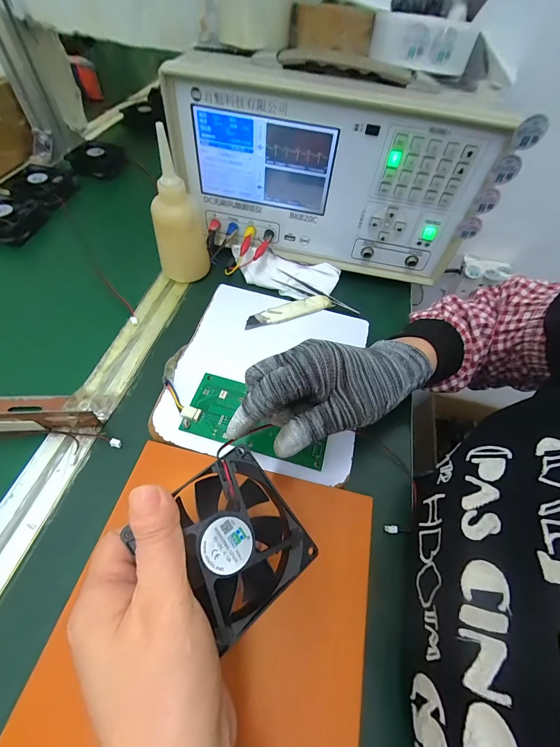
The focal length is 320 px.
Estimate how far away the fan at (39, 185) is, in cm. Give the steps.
Edges: (0, 184), (73, 195)
True size parallel to the image plane ≈ 11.8 cm
Size in the image = sqrt((73 - 0)^2 + (195 - 184)^2) = 74 px
Depth = focal length * true size / size in the image = 320 * 11.8 / 74 = 51.0 cm
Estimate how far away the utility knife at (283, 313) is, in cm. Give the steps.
Edges: (245, 325), (330, 299)
True size parallel to the image plane ≈ 10.7 cm
Size in the image = sqrt((330 - 245)^2 + (325 - 299)^2) = 89 px
Depth = focal length * true size / size in the image = 320 * 10.7 / 89 = 38.5 cm
